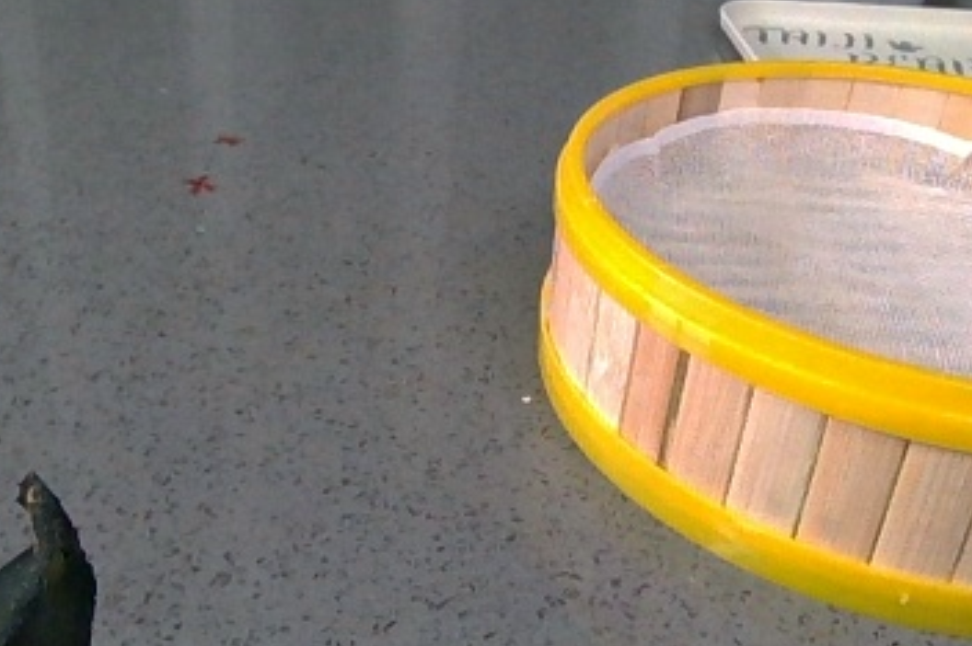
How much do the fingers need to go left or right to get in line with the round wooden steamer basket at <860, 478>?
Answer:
85 mm to the right.
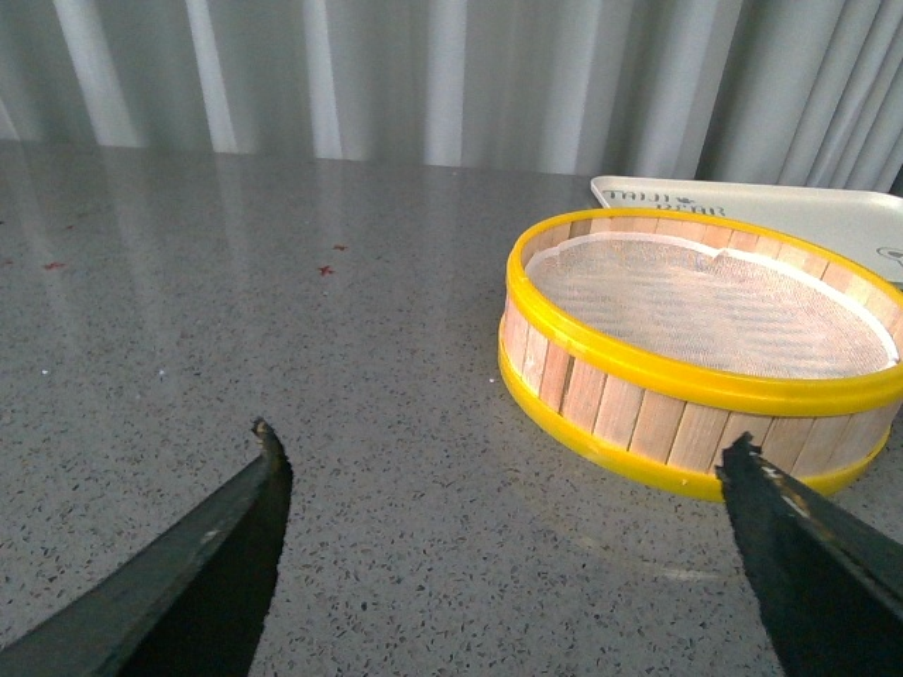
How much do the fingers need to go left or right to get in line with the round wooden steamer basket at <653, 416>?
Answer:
81 mm to the right.
